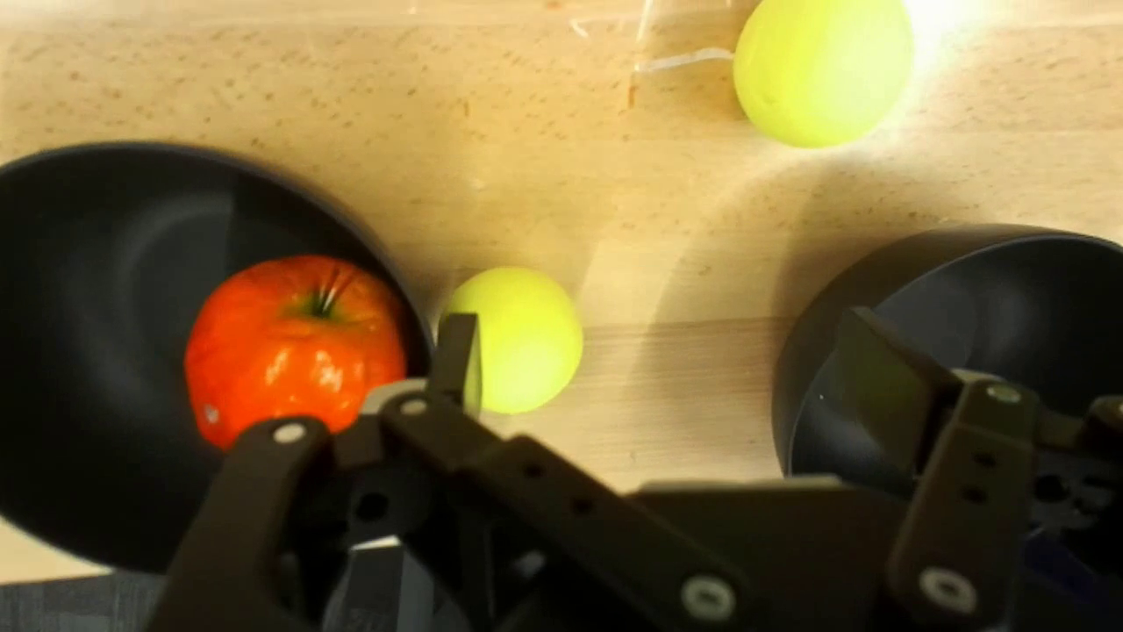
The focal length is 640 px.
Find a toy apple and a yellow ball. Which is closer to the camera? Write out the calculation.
Toy apple: pixel (294, 345), depth: about 21.1 cm
Yellow ball: pixel (532, 339), depth: about 24.3 cm
Compare the depths: 21.1 < 24.3
Closer: toy apple
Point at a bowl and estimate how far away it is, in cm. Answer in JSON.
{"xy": [142, 218], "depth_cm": 24.8}
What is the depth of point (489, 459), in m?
0.090
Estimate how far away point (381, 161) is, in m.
0.258
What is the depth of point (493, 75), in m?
0.249
